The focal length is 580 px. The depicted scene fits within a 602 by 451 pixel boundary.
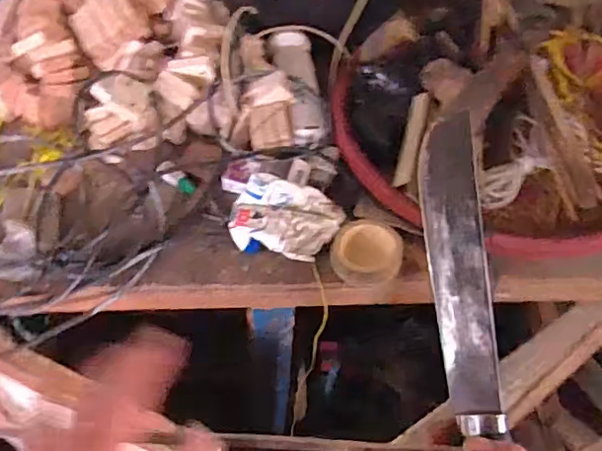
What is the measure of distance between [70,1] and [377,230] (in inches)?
21.13

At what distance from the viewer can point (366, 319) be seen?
110.0 centimetres

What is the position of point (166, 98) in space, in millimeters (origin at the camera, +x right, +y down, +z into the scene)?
(-178, -167, 770)

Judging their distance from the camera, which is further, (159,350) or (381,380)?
(381,380)

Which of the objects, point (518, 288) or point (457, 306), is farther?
point (518, 288)

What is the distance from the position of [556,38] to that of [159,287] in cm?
74.5

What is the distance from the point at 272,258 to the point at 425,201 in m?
0.335

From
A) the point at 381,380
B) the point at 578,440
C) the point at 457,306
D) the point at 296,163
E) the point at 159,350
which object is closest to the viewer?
the point at 159,350

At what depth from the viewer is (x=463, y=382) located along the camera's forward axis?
0.376 metres

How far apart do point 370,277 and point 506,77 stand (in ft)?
1.150

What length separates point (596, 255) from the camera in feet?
2.358

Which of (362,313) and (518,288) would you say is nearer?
(518,288)

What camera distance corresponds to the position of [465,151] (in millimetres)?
406

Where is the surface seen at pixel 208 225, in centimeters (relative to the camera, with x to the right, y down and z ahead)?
(-12.0, 0.1, 74.9)

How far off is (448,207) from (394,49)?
0.580m

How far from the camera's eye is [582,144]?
0.816m

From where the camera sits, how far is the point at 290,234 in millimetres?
714

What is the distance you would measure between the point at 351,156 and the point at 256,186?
143 millimetres

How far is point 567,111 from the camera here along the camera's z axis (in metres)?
0.865

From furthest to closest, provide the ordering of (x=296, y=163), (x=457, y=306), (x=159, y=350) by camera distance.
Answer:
(x=296, y=163), (x=457, y=306), (x=159, y=350)

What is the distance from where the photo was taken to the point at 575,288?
0.736 meters

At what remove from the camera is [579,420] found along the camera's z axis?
1315 mm

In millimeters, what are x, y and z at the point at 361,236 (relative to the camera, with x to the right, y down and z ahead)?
(76, 14, 734)
